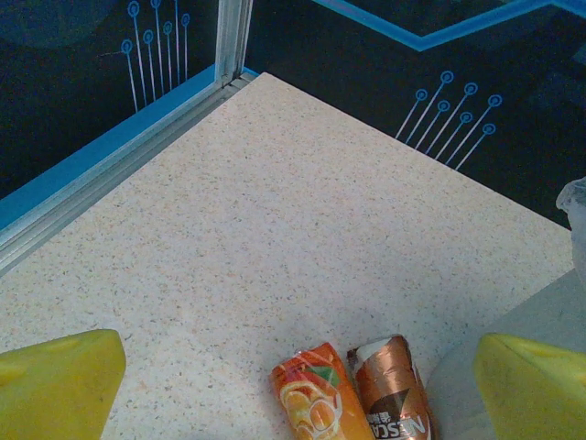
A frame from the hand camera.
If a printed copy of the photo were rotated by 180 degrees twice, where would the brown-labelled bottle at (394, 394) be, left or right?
right
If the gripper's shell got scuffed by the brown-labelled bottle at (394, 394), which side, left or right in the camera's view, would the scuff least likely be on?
left
